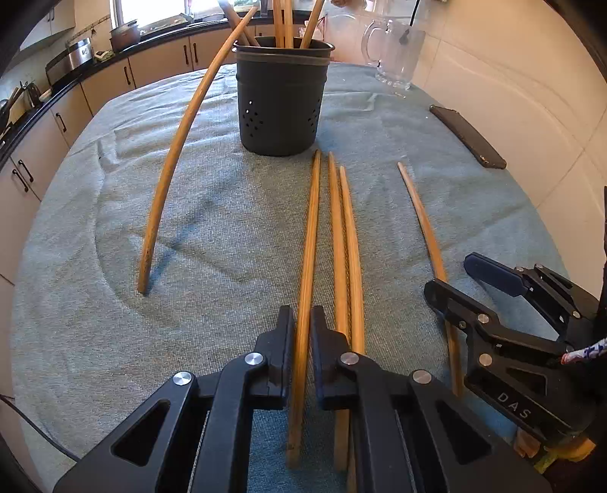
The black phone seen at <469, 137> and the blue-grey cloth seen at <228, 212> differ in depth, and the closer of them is the blue-grey cloth.
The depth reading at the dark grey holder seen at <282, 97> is 0.144 m.
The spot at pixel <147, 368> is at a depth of 0.101 m.
